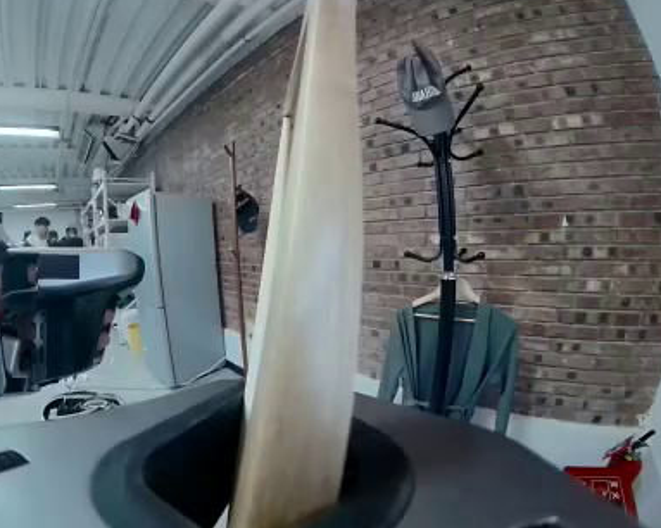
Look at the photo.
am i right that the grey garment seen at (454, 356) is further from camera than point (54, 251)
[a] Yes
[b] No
[a]
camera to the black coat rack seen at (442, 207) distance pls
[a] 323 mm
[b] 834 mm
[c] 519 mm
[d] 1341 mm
[b]
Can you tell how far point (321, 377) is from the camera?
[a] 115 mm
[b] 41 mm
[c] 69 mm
[c]
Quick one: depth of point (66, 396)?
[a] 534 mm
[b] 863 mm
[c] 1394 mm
[b]
